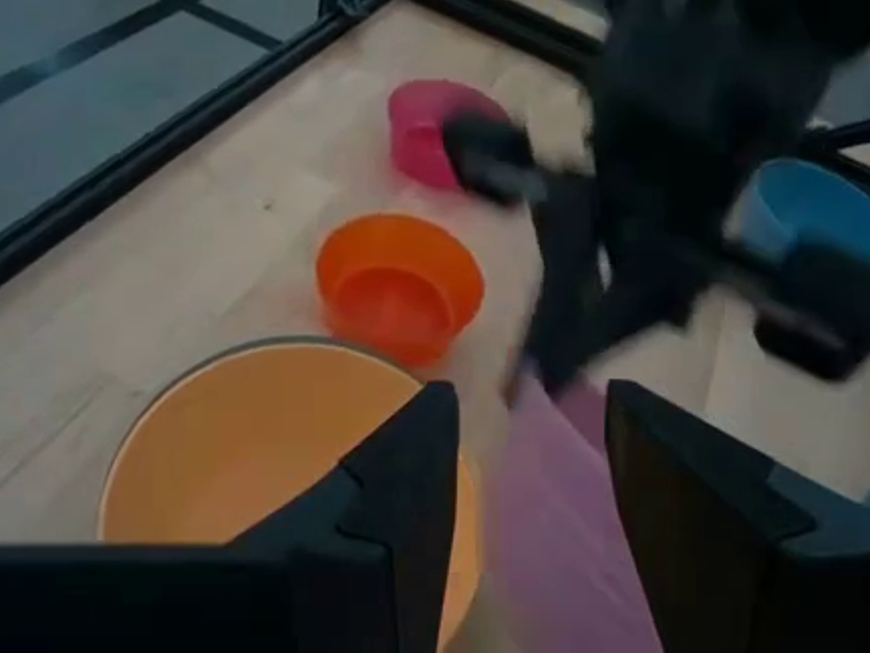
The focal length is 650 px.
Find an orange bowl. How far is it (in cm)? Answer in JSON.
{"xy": [401, 281], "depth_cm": 50.8}
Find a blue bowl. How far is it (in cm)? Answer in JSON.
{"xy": [804, 202], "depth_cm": 66.3}
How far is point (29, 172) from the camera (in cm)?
139.6
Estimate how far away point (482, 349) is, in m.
0.493
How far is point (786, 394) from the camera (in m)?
0.549
